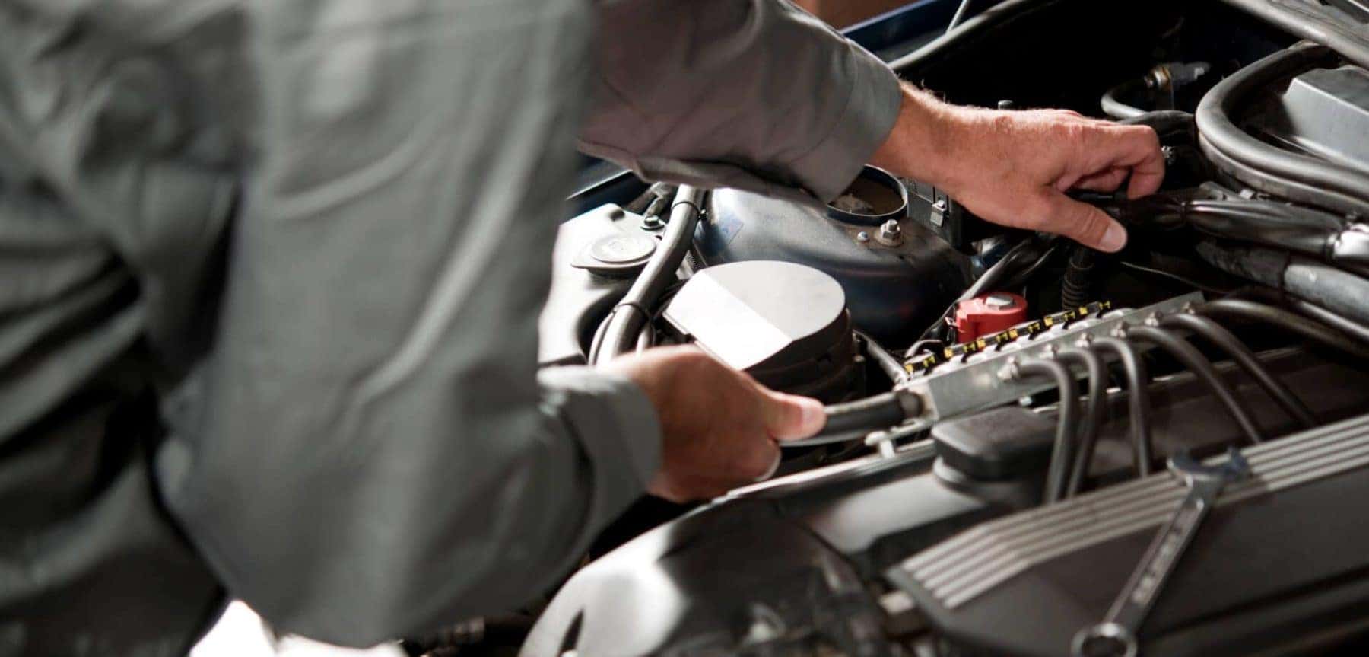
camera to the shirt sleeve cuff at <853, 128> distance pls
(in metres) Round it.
1.23 m
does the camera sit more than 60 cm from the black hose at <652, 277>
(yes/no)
yes
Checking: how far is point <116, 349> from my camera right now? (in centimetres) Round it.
88 cm
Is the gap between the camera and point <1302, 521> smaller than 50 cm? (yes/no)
no
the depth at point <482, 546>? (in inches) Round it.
34 in
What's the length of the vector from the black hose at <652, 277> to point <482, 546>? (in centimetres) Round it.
42 cm
